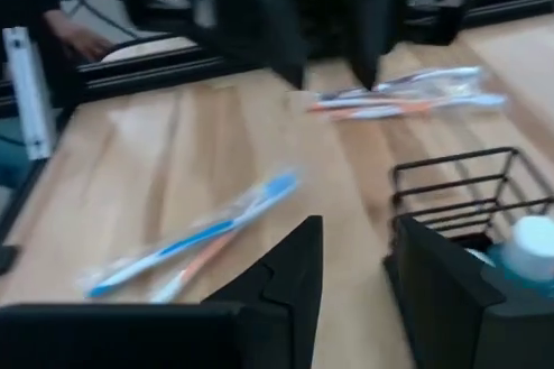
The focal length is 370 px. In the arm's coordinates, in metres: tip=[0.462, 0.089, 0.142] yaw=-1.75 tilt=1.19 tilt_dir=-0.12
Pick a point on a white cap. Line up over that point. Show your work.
White cap: at (533, 245)
Going straight down, the gripper lands: below the picture
Offset right in the picture ≈ 0.074 m
Offset up in the picture ≈ 0.028 m
Picture right, in the arm's axes = (cos(yaw), sin(yaw)) = (cos(-1.75), sin(-1.75)) = (-0.178, -0.984)
Picture up, in the arm's axes = (-sin(yaw), cos(yaw)) = (0.984, -0.178)
Move = offset right × picture right + offset up × picture up = 0.074 × (-0.178, -0.984) + 0.028 × (0.984, -0.178) = (0.014, -0.078) m
New position = tip + move = (0.462, 0.089) + (0.014, -0.078) = (0.476, 0.011) m
Length of the move = √(0.014² + (-0.078)²) = 0.079 m
Lined up to begin with (within 0.02 m)? 0.079 ≥ 0.02, so no
